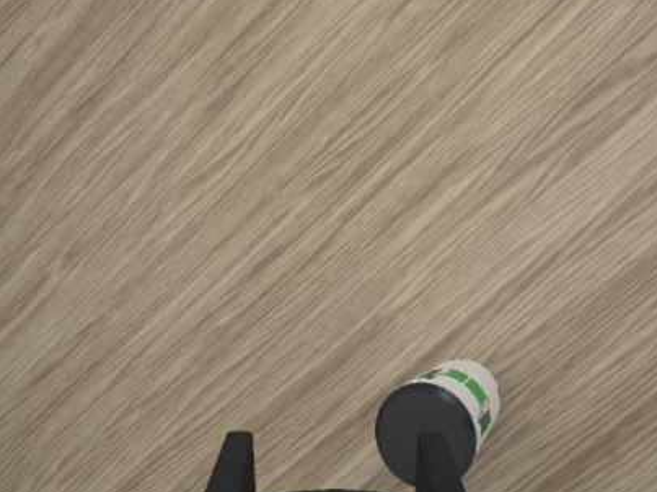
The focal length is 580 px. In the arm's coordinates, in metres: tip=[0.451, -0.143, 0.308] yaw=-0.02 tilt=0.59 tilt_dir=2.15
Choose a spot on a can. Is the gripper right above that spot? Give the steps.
Can: at (437, 408)
Going straight down, the gripper lands at: (475, 360)
Gap right in the picture ≈ -0.002 m
Gap up in the picture ≈ -0.010 m
Picture right, in the arm's axes = (cos(yaw), sin(yaw)) = (cos(-0.02), sin(-0.02)) = (1.000, -0.020)
Picture up, in the arm's axes = (-sin(yaw), cos(yaw)) = (0.020, 1.000)
Move = gap right × picture right + gap up × picture up = -0.002 × (1.000, -0.020) + (-0.010) × (0.020, 1.000) = (-0.002, -0.010) m
Target = tip + move = (0.451, -0.143) + (-0.002, -0.010) = (0.449, -0.153) m
Distance to move = √((-0.002)² + (-0.010)²) = 0.010 m
Lined up (within 0.02 m)? 0.010 < 0.02, so yes
